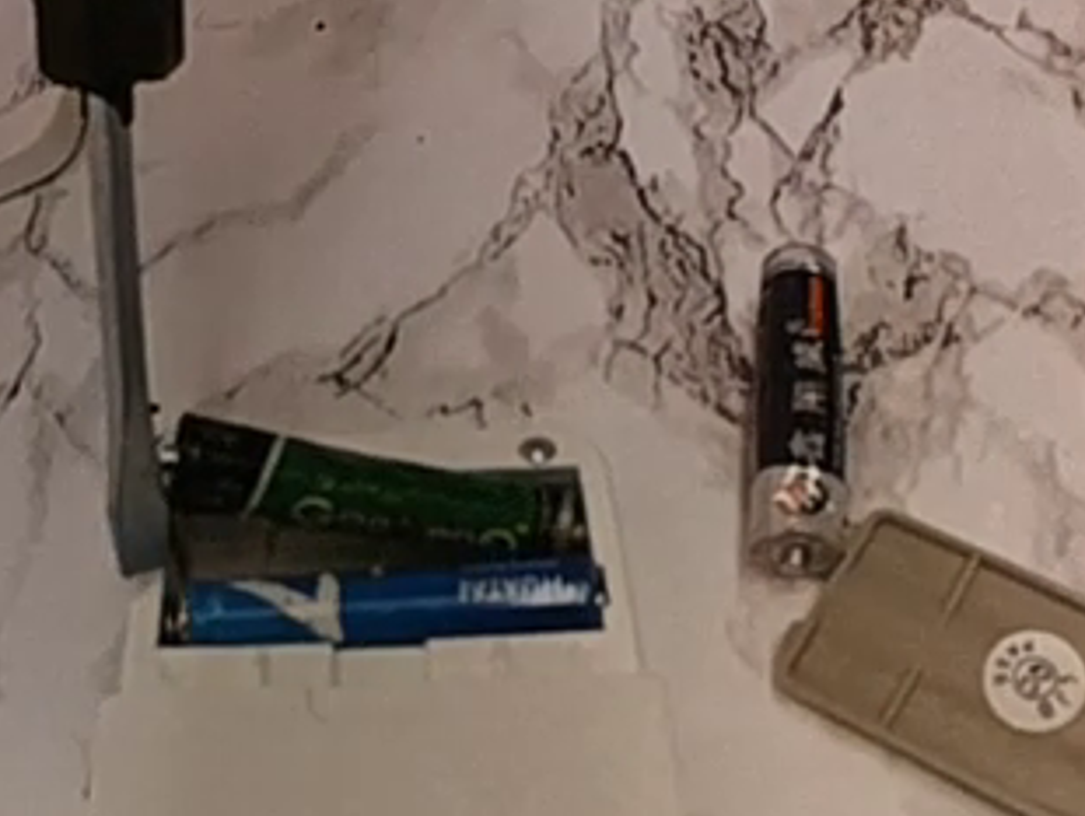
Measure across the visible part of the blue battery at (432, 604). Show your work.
Actual size ~ 4.4 cm
Endpoints: (168, 623), (604, 593)
Size in pixels = sqrt((604 - 168)**2 + (623 - 593)**2) = 437 px
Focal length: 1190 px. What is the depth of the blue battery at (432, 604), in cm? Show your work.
Distance = focal length * actual size / size in pixels = 1190 * 4.4 / 437 = 12.0 cm
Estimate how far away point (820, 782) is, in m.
0.113
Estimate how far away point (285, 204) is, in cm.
19.4
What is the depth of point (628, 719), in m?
0.106
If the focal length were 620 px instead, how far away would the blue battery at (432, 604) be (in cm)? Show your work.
Distance = focal length * actual size / size in pixels = 620 * 4.4 / 437 = 6.2 cm
